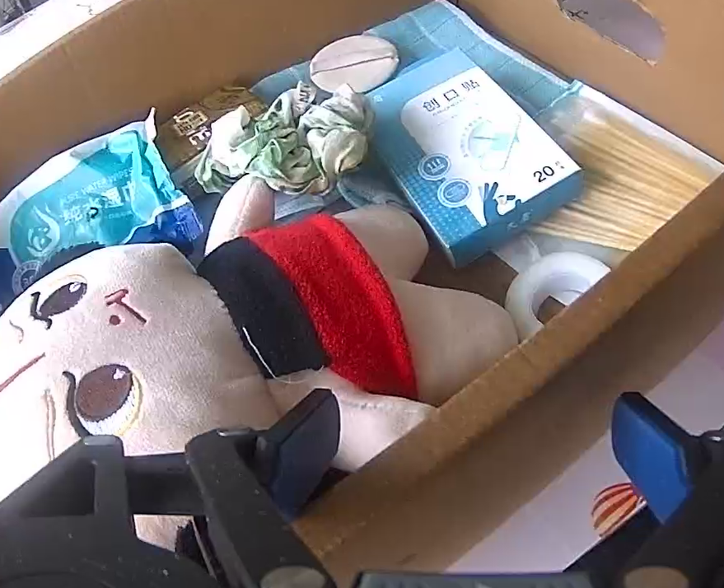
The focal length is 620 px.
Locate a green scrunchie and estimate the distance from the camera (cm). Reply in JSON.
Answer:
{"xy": [289, 143], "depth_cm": 25.2}

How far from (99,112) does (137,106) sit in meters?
0.025

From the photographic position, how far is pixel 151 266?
0.657ft

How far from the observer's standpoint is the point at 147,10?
1.008 feet

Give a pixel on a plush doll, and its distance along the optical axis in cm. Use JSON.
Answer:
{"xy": [207, 341], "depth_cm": 18.2}

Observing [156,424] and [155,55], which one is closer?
[156,424]

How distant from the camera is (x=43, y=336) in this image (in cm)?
17.9

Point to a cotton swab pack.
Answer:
[627,184]

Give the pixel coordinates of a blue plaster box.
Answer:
(478, 151)

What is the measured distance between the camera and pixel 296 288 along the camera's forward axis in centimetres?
20.4

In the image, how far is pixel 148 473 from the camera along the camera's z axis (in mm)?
92

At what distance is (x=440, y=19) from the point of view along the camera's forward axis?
37.7 cm

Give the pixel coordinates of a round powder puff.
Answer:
[355, 61]

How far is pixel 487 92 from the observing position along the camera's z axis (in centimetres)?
30.2

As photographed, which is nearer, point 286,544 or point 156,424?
point 286,544

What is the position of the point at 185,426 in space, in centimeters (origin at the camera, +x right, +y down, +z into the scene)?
(-4.8, 3.6, 15.9)

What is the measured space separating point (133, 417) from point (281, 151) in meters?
0.132

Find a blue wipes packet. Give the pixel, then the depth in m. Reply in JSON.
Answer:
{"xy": [83, 217], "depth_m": 0.291}

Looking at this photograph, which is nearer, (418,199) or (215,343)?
(215,343)

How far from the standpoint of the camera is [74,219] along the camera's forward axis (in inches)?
11.49

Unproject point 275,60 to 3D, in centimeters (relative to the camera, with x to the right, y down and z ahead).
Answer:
(-5.9, -14.7, 36.9)

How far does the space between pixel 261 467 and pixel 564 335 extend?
0.266 ft

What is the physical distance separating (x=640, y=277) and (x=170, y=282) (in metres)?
0.145
